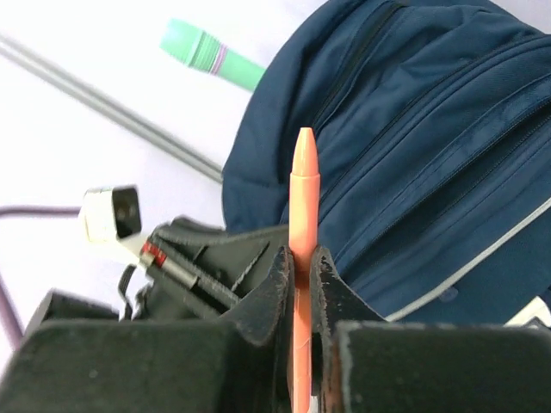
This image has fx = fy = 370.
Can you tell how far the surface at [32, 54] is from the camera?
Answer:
689 mm.
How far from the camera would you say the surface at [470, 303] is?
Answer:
255 mm.
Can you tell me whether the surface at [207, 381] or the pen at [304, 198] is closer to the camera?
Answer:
The surface at [207, 381].
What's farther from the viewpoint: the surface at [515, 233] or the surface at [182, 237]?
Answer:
The surface at [182, 237].
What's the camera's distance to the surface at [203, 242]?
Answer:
295 mm.
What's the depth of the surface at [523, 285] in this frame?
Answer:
258 mm.
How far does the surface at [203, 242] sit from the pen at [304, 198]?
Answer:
178 mm.
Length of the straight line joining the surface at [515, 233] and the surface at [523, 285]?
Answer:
56 mm.
